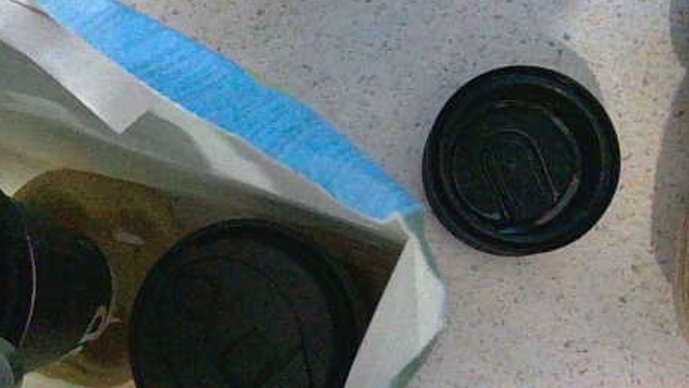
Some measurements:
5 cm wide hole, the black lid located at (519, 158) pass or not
no

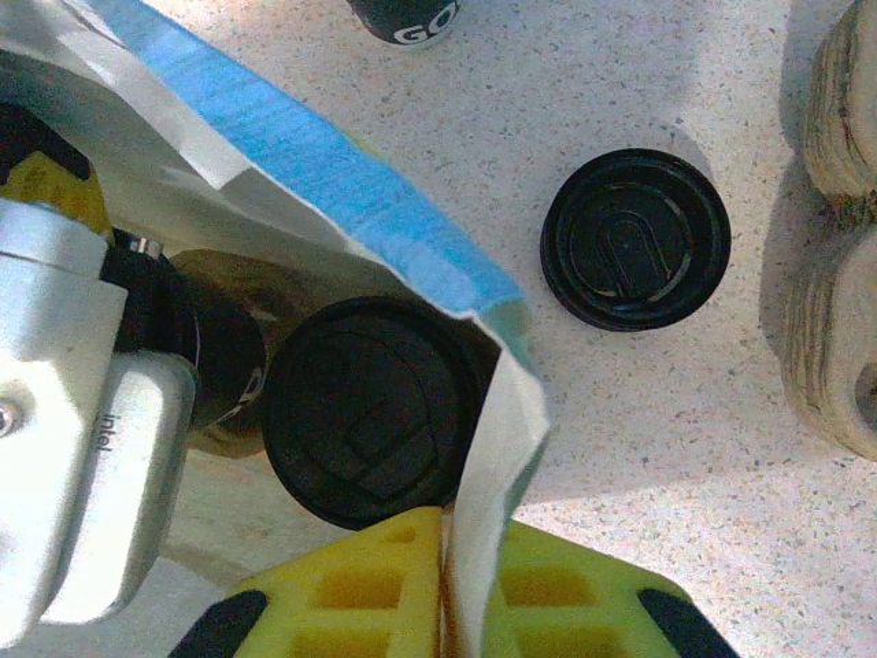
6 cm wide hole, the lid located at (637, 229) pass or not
no

